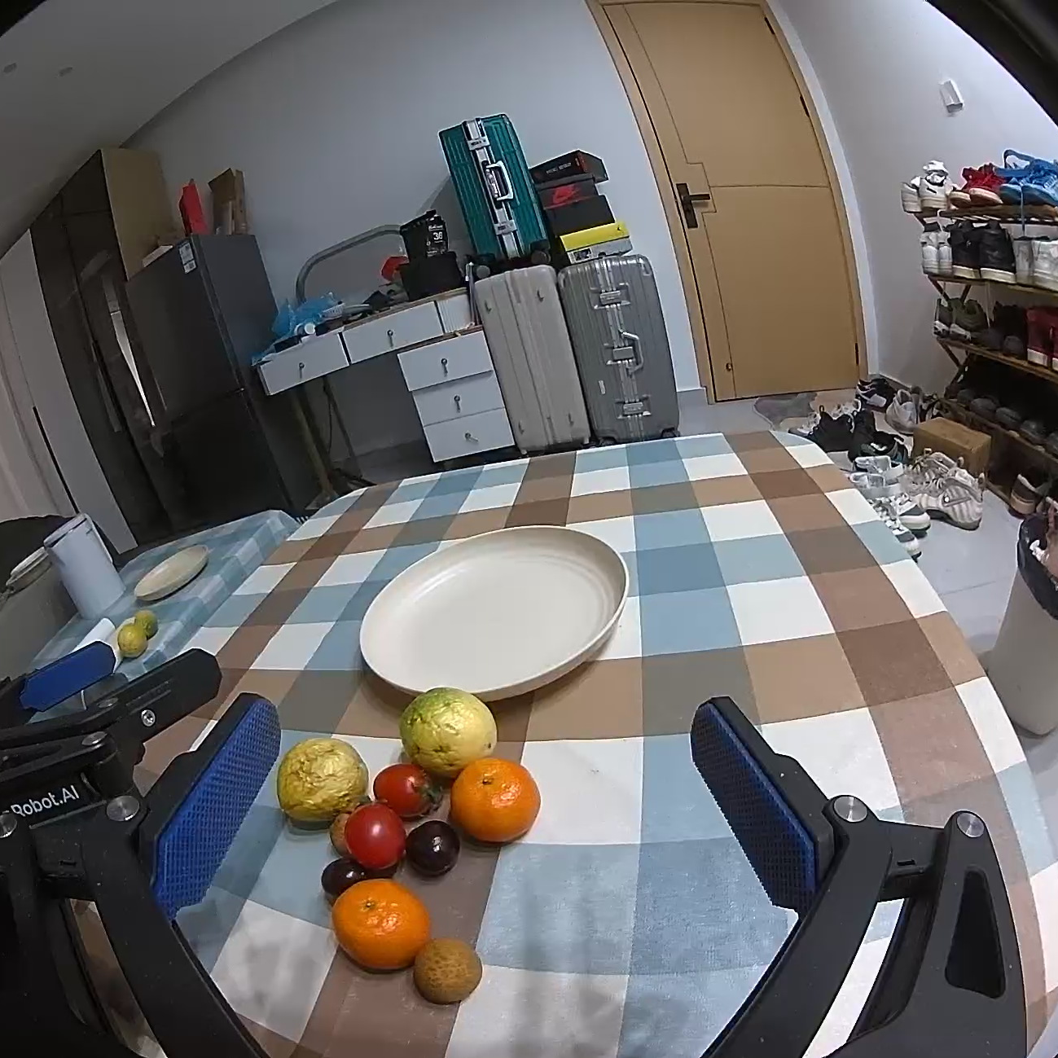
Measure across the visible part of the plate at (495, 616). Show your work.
Actual size ≈ 19.6 cm
Opposite edges: (364, 659), (627, 571)
Size in pixels = √((627 - 364)² + (659 - 571)²) = 277 px
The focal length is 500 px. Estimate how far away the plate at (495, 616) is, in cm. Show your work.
Depth = focal length × actual size / size in pixels = 500 × 19.6 / 277 = 35.4 cm
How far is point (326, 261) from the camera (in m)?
2.119
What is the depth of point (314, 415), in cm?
240.9
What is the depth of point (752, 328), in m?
2.100
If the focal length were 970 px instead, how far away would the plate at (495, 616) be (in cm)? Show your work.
Depth = focal length × actual size / size in pixels = 970 × 19.6 / 277 = 68.6 cm
